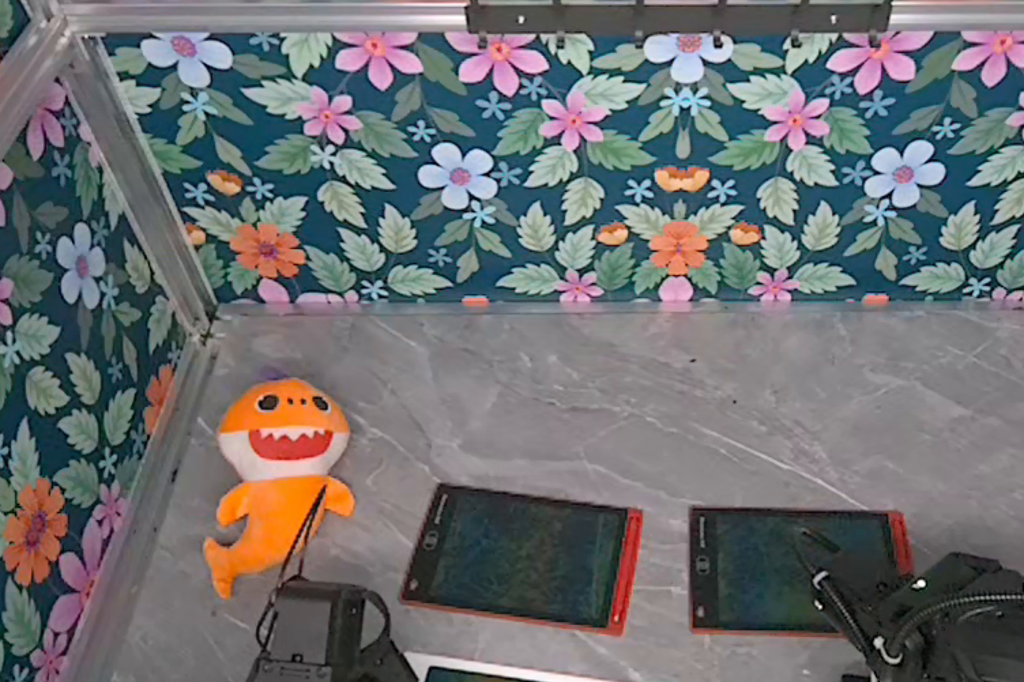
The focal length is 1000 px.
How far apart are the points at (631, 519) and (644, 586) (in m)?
0.076
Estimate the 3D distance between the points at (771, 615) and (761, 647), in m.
0.035
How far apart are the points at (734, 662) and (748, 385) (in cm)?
34.2
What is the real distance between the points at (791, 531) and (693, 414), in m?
0.182
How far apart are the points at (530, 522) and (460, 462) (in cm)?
11.5
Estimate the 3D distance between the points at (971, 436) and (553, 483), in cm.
46.8
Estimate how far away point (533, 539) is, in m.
1.019
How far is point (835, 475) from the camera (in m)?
1.076
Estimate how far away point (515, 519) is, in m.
1.039
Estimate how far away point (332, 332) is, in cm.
121.2
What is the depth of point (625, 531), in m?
1.024
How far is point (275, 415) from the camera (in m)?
1.012
